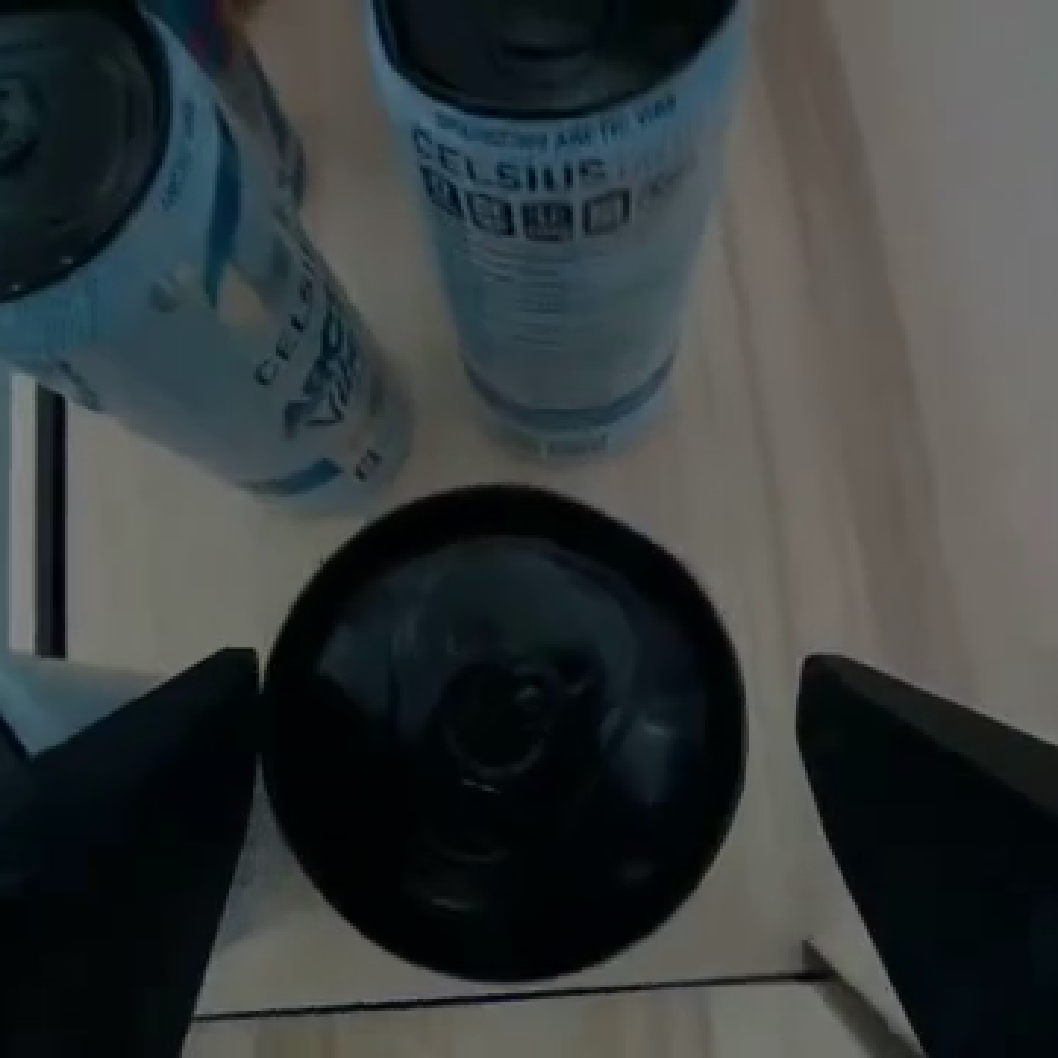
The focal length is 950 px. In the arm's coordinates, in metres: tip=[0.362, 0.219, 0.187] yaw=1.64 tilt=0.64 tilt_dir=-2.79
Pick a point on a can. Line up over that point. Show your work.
Can: at (57, 195)
Where the gripper would land: (558, 704)
Offset right in the picture: about -0.068 m
Offset up in the picture: about 0.071 m
Picture right, in the arm's axes = (cos(yaw), sin(yaw)) = (cos(1.64), sin(1.64)) = (-0.069, 0.998)
Picture up, in the arm's axes = (-sin(yaw), cos(yaw)) = (-0.998, -0.069)
Move = offset right * picture right + offset up * picture up = -0.068 * (-0.069, 0.998) + 0.071 * (-0.998, -0.069) = (-0.066, -0.073) m
Target = tip + move = (0.362, 0.219) + (-0.066, -0.073) = (0.296, 0.146) m
Length of the move = sqrt((-0.066)^2 + (-0.073)^2) = 0.098 m
Lined up before the move (within 0.02 m)? 0.098 >= 0.02, so no
